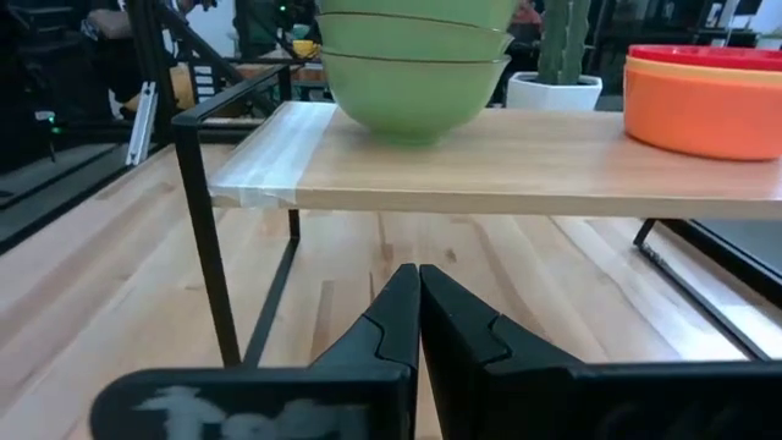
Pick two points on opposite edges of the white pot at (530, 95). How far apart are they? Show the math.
Actual size ≈ 12.7 cm
Edges: (508, 89), (599, 95)
Size in pixels = √((599 - 508)² + (95 - 89)²) = 91 px
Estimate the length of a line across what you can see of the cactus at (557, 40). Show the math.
Actual size ≈ 5.9 cm
Edges: (543, 39), (584, 44)
Size in pixels = √((584 - 543)² + (44 - 39)²) = 41 px
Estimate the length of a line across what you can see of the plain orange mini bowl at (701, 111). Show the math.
Actual size ≈ 5.4 cm
Edges: (698, 155), (707, 67)
Size in pixels = √((707 - 698)² + (155 - 67)²) = 88 px
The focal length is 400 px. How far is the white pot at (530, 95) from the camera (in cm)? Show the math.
Distance from the camera = focal length · actual size / size in pixels = 400 · 12.7 / 91 = 55.8 cm
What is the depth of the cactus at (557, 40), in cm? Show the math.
Distance from the camera = focal length · actual size / size in pixels = 400 · 5.9 / 41 = 57.6 cm
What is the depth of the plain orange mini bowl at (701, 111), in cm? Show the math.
Distance from the camera = focal length · actual size / size in pixels = 400 · 5.4 / 88 = 24.5 cm
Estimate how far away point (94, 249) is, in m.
0.408
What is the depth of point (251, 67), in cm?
155.0
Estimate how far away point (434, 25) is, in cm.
19.1
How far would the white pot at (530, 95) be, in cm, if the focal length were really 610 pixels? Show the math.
Distance from the camera = focal length · actual size / size in pixels = 610 · 12.7 / 91 = 85.1 cm
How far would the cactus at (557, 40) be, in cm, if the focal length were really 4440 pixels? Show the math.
Distance from the camera = focal length · actual size / size in pixels = 4440 · 5.9 / 41 = 638.9 cm
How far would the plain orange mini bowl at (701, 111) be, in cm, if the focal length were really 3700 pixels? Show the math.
Distance from the camera = focal length · actual size / size in pixels = 3700 · 5.4 / 88 = 227.0 cm
